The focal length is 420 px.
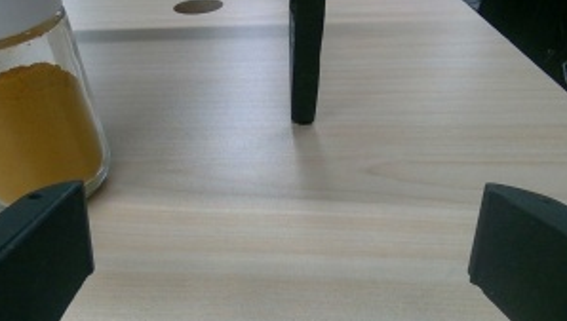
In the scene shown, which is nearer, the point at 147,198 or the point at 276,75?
the point at 147,198

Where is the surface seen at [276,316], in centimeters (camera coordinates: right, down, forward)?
(-0.3, 5.2, 13.8)

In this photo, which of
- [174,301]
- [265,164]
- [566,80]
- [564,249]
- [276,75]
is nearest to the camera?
[564,249]

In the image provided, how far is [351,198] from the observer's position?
0.185 m

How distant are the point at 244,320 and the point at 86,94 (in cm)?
11.0

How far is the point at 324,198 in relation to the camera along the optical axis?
185 mm

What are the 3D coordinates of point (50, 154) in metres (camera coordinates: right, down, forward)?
(-0.092, -0.002, 0.154)

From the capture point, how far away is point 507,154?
211mm

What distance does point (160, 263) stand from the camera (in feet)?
0.504

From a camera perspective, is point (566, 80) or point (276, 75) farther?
point (566, 80)

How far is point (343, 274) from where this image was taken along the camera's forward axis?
15.2 centimetres

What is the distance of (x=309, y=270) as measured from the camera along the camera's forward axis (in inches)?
6.04

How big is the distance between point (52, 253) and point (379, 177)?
6.00 inches

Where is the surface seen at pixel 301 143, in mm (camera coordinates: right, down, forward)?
(9, -9, 218)

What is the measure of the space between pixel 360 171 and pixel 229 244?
0.242 feet

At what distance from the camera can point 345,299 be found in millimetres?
144

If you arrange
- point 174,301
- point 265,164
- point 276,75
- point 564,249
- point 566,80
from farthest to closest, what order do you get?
point 566,80 → point 276,75 → point 265,164 → point 174,301 → point 564,249

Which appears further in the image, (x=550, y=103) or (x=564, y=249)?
(x=550, y=103)

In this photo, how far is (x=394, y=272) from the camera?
15.4 centimetres

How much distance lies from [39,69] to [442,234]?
0.540 ft

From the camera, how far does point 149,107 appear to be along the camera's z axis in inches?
9.70

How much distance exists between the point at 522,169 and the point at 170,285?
0.543ft

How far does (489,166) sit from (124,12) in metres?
0.344
